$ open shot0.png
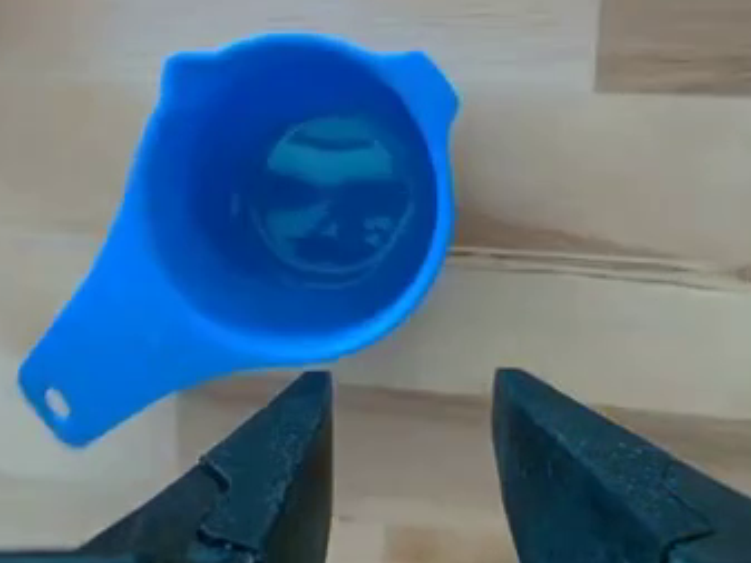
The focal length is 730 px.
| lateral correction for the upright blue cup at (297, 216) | 0.03 m to the left |
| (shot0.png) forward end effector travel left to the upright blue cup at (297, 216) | 0.11 m |
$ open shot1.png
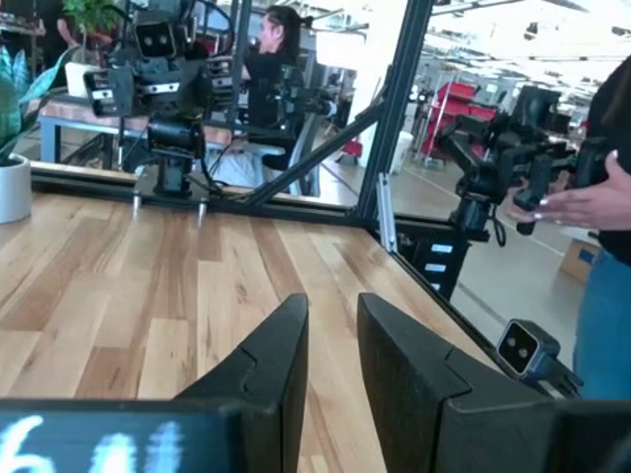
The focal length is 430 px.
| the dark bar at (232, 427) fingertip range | 0.08 m |
